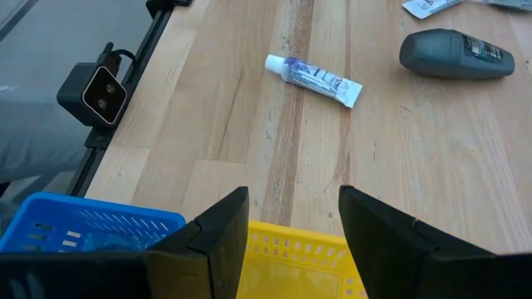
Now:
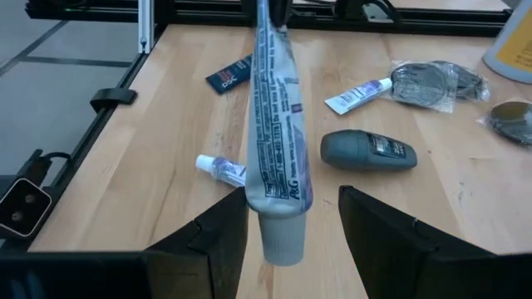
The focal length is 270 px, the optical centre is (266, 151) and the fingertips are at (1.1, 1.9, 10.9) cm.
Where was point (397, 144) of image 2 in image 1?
[494, 48]
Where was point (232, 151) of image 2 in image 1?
[300, 55]
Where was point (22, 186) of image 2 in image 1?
[103, 75]
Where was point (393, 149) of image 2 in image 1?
[489, 53]
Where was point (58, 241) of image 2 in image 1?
[136, 137]
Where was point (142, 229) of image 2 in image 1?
[213, 131]
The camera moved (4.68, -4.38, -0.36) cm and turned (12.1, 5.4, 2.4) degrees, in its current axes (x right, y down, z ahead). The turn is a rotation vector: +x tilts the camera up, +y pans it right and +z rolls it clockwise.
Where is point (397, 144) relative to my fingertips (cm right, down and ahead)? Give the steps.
Match in image 1: (494, 48)
Lens distortion: small
Corrected for the turn = (494, 48) rotated by (-12.1, -5.4, -2.4) degrees = (440, 106)
Parallax in x = 440 − 397 = 43 px
Pixels from centre = 440 − 266 = 174 px
Depth = (focal length × move right − pixels from centre × move ahead) ÷ parallax = (270 × 4.68 − 174 × (-0.36)) ÷ 43 = (1263.6 − (-62.64)) ÷ 43 = 1326.24 ÷ 43 = 30.8 cm
Right of the camera = (x − centre x) × depth ÷ focal length = (397 − 266) × 30.8 ÷ 270 = 14.9 cm
Down from the camera = (y − centre y) × depth ÷ focal length = (144 − 151) × 30.8 ÷ 270 = -0.8 cm
From the fingertips = (right, down, depth) − fingertips = (14.9, -0.8, 30.8) − (1.1, 1.9, 10.9) = (13.8, -2.7, 19.9) cm
Between the fingers? no
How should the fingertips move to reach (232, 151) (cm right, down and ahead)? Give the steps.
Match in image 1: (300, 55)
Lens distortion: small
Corrected for the turn = (300, 55) rotated by (-12.1, -5.4, -2.4) degrees = (271, 115)
Parallax in x = 271 − 232 = 39 px
Pixels from centre = 271 − 266 = 5 px
Depth = (focal length × move right − pixels from centre × move ahead) ÷ parallax = (270 × 4.68 − 5 × (-0.36)) ÷ 39 = (1263.6 − (-1.8)) ÷ 39 = 1265.4 ÷ 39 = 32.4 cm
Right of the camera = (x − centre x) × depth ÷ focal length = (232 − 266) × 32.4 ÷ 270 = -4.1 cm
Down from the camera = (y − centre y) × depth ÷ focal length = (151 − 151) × 32.4 ÷ 270 = 0.0 cm
From the fingertips = (right, down, depth) − fingertips = (-4.1, 0.0, 32.4) − (1.1, 1.9, 10.9) = (-5.2, -1.9, 21.5) cm
Between the fingers? no
